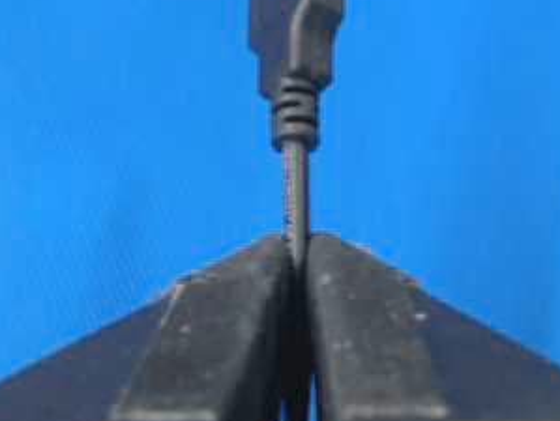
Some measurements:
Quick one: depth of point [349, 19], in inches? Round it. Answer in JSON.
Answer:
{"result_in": 10}
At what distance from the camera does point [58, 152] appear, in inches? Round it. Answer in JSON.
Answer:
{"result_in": 9}
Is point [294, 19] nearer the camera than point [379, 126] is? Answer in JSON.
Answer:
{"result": true}
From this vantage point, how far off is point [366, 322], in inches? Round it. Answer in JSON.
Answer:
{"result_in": 4}
